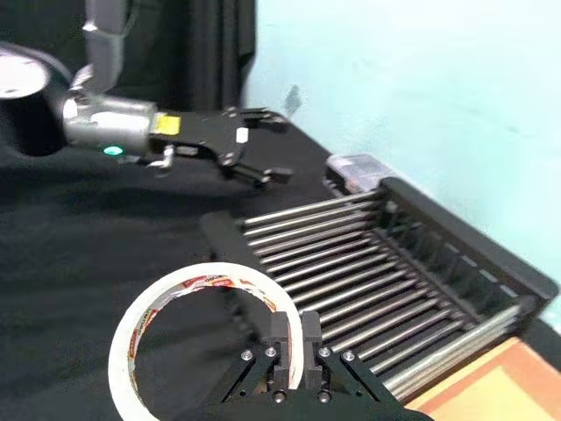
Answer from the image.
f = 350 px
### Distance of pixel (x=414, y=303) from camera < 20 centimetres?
No.

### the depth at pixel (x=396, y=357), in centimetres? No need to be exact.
Its depth is about 32 centimetres.

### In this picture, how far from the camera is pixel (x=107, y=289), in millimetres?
354 millimetres or so.

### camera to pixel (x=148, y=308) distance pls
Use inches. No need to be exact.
I'd estimate 7 inches.

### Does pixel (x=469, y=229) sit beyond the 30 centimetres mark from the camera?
Yes.

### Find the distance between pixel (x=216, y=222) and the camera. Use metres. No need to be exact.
It's roughly 0.33 metres from the lens.

